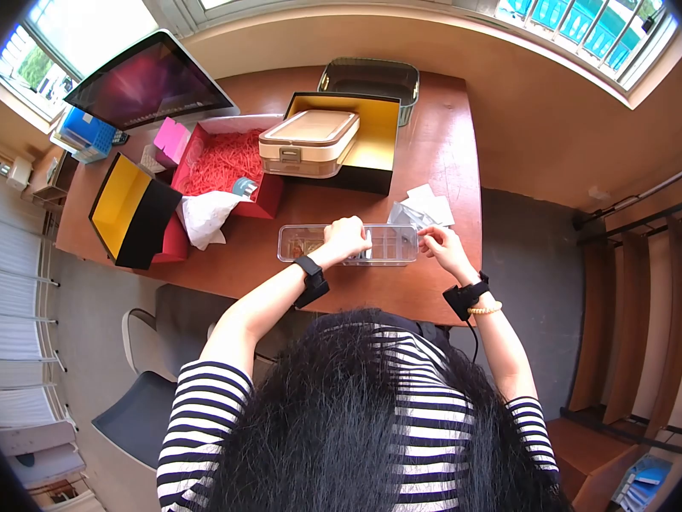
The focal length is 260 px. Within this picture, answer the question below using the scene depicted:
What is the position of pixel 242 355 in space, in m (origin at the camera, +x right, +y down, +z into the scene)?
(-0.118, 0.119, 0.282)

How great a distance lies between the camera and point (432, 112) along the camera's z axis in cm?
66.6

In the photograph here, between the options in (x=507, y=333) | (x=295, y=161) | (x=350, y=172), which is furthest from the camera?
(x=350, y=172)

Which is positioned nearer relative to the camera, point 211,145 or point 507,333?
point 507,333

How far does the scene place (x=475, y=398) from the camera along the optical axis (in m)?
0.208

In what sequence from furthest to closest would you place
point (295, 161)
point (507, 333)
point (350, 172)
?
1. point (350, 172)
2. point (295, 161)
3. point (507, 333)

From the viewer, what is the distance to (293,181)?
2.064 ft

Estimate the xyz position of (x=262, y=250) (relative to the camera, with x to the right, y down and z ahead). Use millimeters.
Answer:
(-206, -15, 670)

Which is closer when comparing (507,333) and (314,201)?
(507,333)

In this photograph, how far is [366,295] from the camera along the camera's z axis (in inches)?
23.25

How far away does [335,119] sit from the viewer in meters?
0.604

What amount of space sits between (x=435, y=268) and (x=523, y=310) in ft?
3.681

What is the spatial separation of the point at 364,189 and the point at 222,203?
334 mm

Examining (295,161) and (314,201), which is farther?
(314,201)

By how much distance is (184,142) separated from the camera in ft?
1.863

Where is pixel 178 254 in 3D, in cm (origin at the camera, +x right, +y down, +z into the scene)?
(-43.8, -0.4, 60.6)

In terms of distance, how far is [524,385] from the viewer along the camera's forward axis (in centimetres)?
28.6

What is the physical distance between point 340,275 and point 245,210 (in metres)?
0.264

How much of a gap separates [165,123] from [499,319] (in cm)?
83.4

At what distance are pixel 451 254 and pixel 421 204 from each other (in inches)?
7.31

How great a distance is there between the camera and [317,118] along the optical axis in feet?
1.973

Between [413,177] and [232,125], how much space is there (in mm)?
507

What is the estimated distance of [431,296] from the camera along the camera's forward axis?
1.880 feet
